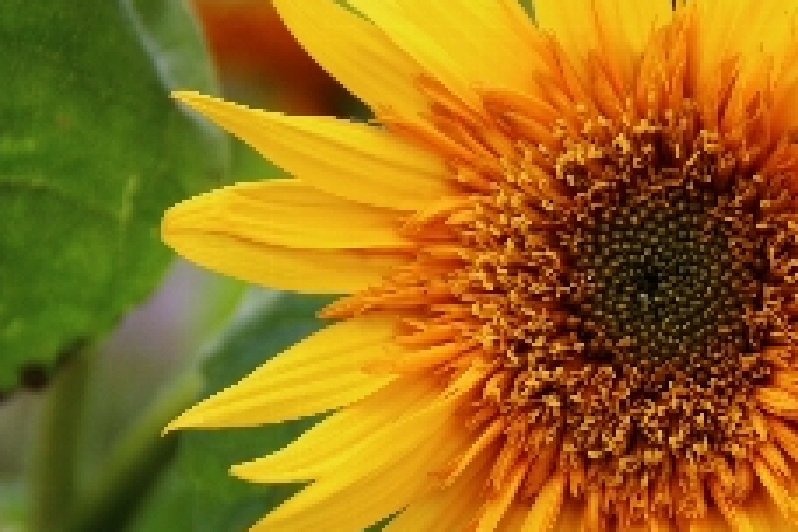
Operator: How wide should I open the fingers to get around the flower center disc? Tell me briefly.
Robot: 2.5 centimeters wide.
